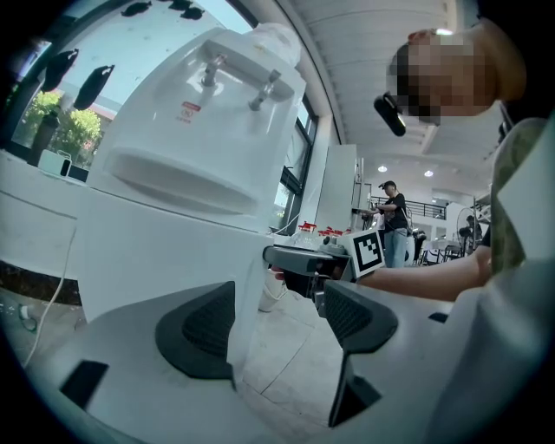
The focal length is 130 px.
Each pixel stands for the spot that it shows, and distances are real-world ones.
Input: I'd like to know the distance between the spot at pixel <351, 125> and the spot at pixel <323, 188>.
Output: Approx. 1.84 m.
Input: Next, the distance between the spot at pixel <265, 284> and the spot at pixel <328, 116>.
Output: Approx. 2.67 m.
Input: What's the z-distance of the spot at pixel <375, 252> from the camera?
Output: Approx. 0.17 m.
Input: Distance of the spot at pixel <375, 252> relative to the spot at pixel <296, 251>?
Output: Approx. 0.13 m.
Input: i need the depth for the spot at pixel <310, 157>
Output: Approx. 1.87 m.
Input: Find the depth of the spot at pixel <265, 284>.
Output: Approx. 0.57 m.
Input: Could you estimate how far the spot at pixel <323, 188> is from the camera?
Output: Approx. 1.70 m.
